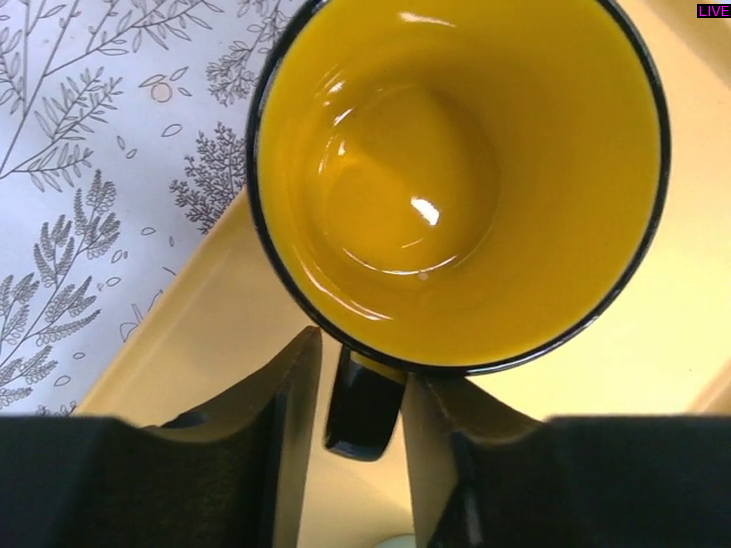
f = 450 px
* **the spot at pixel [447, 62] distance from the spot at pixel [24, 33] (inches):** 6
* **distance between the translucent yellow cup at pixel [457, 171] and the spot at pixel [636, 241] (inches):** 3
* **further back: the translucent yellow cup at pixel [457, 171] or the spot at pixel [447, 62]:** translucent yellow cup at pixel [457, 171]
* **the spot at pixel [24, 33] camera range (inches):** 6
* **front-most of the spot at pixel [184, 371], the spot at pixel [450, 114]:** spot at pixel [450, 114]
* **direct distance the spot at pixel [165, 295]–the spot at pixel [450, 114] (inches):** 5
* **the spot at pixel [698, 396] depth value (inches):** 8
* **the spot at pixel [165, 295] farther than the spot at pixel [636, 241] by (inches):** 3
